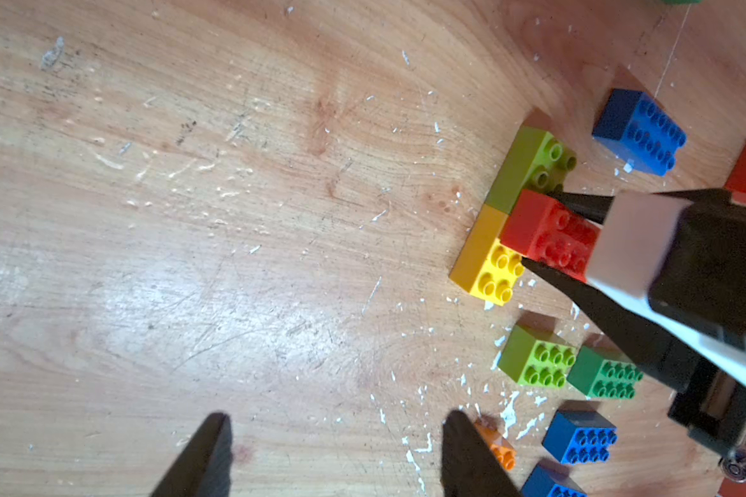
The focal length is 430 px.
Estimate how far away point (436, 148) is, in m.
0.231
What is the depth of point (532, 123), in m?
0.259
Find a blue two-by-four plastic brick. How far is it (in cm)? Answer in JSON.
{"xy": [637, 131], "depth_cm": 27.1}
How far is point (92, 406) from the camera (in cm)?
18.7
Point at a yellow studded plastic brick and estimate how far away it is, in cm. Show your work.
Pixel: (488, 269)
Edge pixels: (465, 243), (524, 271)
Apparent span = sqrt((524 - 465)^2 + (271 - 243)^2) = 65 px
Physical span: about 4.0 cm
Depth = focal length * physical span / apparent span = 430 * 4.0 / 65 = 26.5 cm
